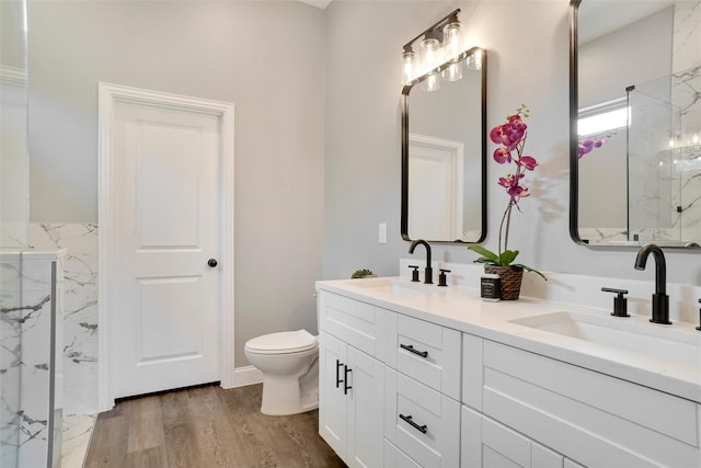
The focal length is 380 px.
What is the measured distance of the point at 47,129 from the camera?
2.33m

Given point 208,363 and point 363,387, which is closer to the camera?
point 363,387

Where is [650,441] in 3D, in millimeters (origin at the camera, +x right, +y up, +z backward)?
(537, -371, -681)

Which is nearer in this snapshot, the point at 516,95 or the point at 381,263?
the point at 516,95

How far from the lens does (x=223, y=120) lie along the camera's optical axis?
2846mm

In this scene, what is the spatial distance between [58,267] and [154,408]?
1225mm

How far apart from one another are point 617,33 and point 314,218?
2336mm

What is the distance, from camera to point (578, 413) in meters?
0.79

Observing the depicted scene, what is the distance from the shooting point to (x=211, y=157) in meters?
2.86

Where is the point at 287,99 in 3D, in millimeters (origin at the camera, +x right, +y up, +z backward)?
(-510, 1091, -3076)

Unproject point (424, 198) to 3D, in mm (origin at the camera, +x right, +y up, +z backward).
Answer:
(403, 191, -2070)

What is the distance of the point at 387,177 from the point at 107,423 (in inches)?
88.6

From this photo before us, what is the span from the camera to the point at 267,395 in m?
2.39

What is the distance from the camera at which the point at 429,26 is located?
202 centimetres

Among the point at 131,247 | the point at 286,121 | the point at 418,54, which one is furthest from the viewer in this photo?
the point at 286,121

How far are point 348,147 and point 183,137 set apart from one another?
1.21m

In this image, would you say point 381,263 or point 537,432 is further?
point 381,263

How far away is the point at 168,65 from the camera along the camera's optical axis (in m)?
2.66

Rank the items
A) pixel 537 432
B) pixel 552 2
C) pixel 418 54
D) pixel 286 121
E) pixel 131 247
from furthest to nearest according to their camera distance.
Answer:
pixel 286 121 > pixel 131 247 > pixel 418 54 > pixel 552 2 > pixel 537 432

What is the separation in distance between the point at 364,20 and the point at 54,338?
257 centimetres

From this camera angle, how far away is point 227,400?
2.59 meters

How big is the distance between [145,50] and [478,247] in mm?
2551

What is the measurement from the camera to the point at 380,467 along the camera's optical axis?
1443 millimetres
